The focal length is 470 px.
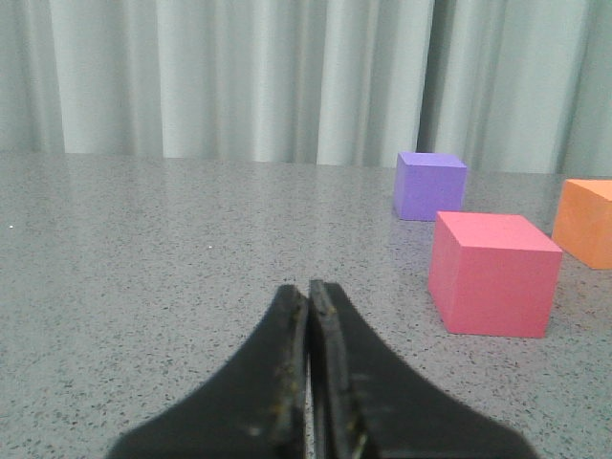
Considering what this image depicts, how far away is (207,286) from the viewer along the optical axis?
340 mm

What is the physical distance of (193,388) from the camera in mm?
239

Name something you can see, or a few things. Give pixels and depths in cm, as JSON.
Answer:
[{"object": "red-pink cube", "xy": [492, 273], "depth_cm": 28.3}, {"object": "orange cube", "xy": [585, 223], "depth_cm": 40.7}, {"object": "purple cube", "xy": [430, 186], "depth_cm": 47.7}]

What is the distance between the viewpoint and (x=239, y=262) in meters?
0.38

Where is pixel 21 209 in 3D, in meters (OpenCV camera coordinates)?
(-0.284, 0.002, 0.470)

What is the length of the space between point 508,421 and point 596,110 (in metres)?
0.64

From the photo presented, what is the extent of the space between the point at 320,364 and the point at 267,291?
0.797ft

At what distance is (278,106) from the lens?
0.70m

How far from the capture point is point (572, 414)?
0.23 m

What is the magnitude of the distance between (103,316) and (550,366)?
10.65 inches

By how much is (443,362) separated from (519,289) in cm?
6.6

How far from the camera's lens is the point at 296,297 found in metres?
0.11

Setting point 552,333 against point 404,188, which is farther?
point 404,188

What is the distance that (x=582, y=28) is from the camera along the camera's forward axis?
0.65 metres

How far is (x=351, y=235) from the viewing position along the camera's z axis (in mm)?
442

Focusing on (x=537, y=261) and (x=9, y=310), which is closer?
(x=537, y=261)

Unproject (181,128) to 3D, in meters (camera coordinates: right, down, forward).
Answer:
(-0.187, -0.119, 0.701)

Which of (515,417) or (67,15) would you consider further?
(67,15)
